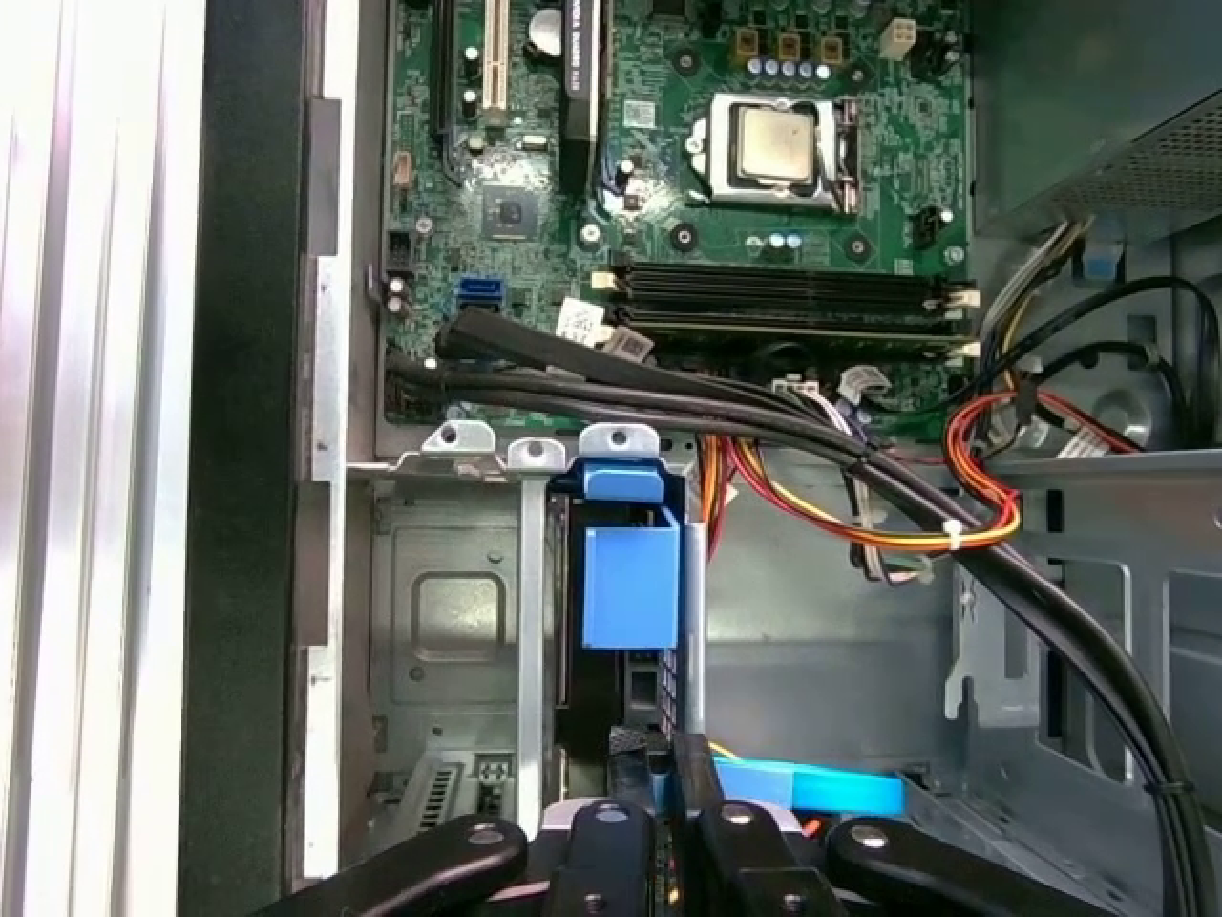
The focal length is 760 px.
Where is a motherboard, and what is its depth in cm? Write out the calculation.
Pixel: (722, 180)
Edge pixels: (388, 203), (967, 203)
Apparent size = 967 - 388 = 579 px
Physical size ≈ 24.5 cm
Depth = focal length × physical size / apparent size = 760 × 24.5 / 579 = 32.2 cm
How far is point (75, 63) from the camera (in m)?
0.305
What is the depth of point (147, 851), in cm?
29.5
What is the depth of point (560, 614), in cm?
16.6
